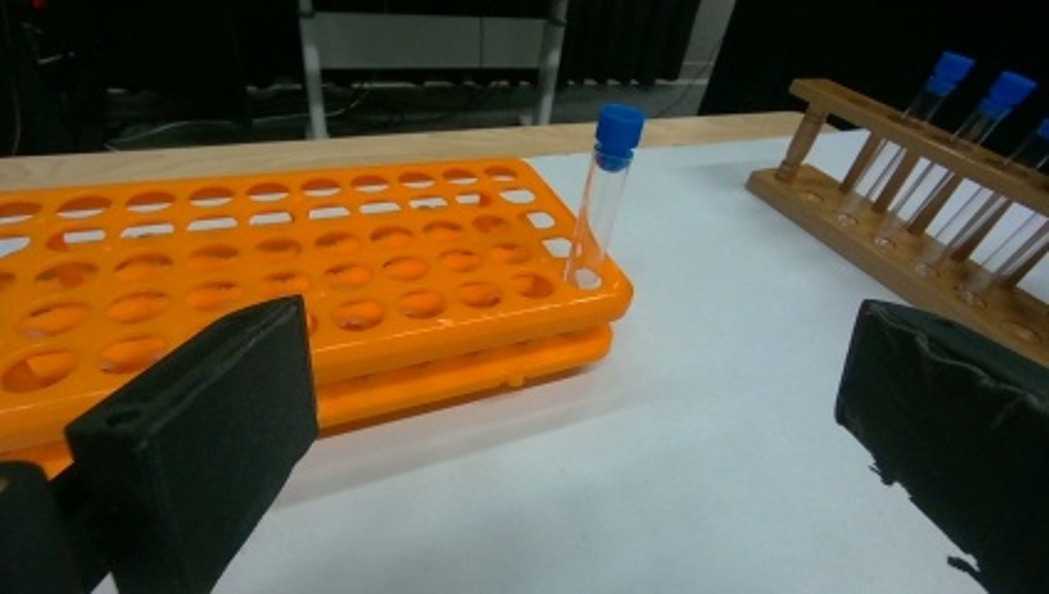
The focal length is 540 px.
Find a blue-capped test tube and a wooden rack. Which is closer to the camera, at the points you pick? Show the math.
Blue-capped test tube: pixel (622, 120), depth ~ 18.0 cm
Wooden rack: pixel (802, 191), depth ~ 39.8 cm
Compare the depths: 18.0 < 39.8
Answer: blue-capped test tube
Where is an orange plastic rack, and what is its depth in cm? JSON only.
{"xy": [416, 248], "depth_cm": 22.3}
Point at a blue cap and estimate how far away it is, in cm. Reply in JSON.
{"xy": [951, 68], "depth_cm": 30.4}
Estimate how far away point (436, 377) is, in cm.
20.5
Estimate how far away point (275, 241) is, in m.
0.21
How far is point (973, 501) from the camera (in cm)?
6.3
